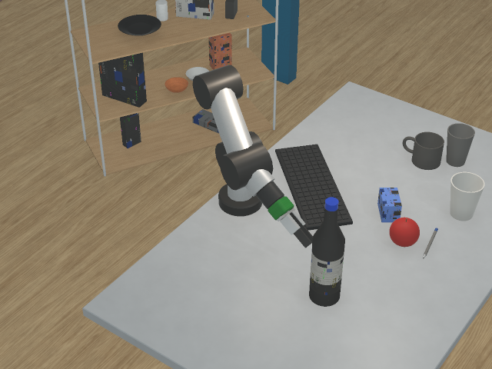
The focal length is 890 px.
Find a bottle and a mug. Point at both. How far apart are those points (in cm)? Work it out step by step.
Bottle: at (327, 258), depth ~ 205.5 cm
Mug: at (426, 150), depth ~ 253.4 cm
Offset in the image plane ~ 42.4 cm
Depth offset = 253.4 - 205.5 = 47.9 cm
Straight-line distance = sqrt(offset in the image plane**2 + depth offset**2) = sqrt(42.4**2 + 47.9**2) = 64.0 cm
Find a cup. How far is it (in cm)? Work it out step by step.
Position in the image: (458, 144)
Edge pixels: (459, 166), (461, 123)
Size in pixels = sqrt((461 - 459)**2 + (166 - 123)**2) = 43 px
True size ~ 12.5 cm
Depth = focal length * true size / size in pixels = 890 * 12.5 / 43 = 258.7 cm
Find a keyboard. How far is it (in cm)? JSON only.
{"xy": [310, 184], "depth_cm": 249.5}
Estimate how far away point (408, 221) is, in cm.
229.2
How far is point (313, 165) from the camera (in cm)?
256.4
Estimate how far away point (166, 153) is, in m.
4.153
